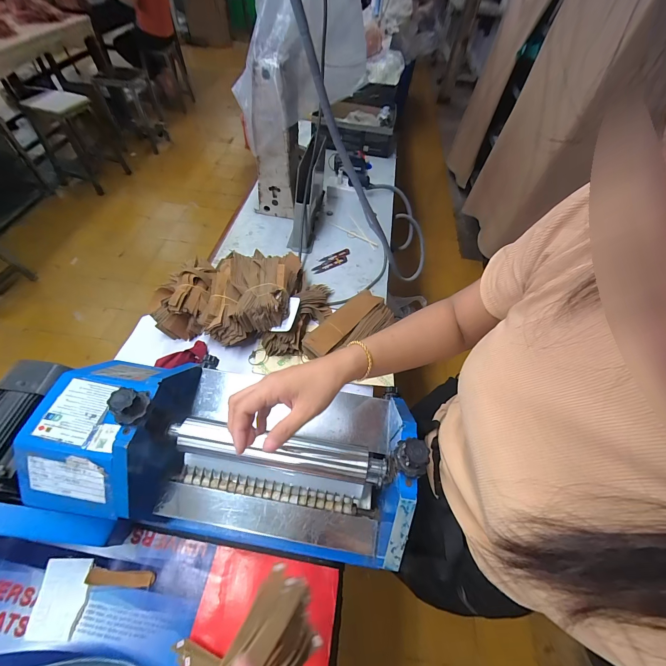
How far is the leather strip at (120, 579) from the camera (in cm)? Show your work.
Edge pixels: (86, 576), (154, 580)
Physical size ≈ 10.4 cm
Size in the image = √((154 − 86)² + (580 − 576)²) = 68 px
Focal length ≈ 300 px
Distance = focal length × physical size / size in the image = 300 × 10.4 / 68 = 45.9 cm
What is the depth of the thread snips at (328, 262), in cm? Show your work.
Edge pixels: (311, 270), (349, 254)
Physical size ≈ 12.2 cm
Size in the image = √((349 − 311)² + (270 − 254)²) = 41 px
Distance = focal length × physical size / size in the image = 300 × 12.2 / 41 = 89.3 cm
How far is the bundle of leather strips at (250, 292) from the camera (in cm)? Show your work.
Edge pixels: (210, 286), (298, 286)
Physical size ≈ 21.0 cm
Size in the image = 298 − 210 = 88 px
Distance = focal length × physical size / size in the image = 300 × 21.0 / 88 = 71.6 cm
